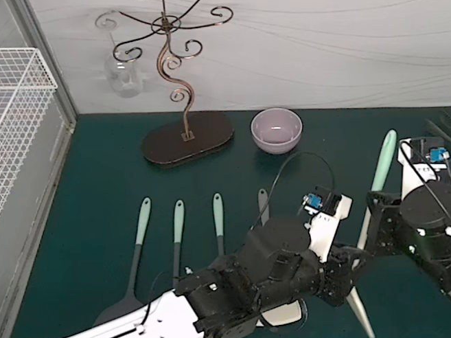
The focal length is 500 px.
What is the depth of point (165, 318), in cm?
52.4
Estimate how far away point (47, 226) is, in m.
1.028
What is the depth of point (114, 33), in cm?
93.9
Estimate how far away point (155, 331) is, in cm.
51.1
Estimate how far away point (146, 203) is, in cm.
105.6
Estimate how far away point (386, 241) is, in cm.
59.2
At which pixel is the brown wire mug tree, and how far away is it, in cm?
(196, 138), 115.9 cm
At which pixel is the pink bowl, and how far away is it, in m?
(276, 131), 1.143 m
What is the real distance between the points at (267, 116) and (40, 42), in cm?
51.2
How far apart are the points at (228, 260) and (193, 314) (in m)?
0.078
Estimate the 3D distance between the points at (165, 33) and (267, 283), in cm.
56.7
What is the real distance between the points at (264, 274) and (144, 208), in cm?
56.6
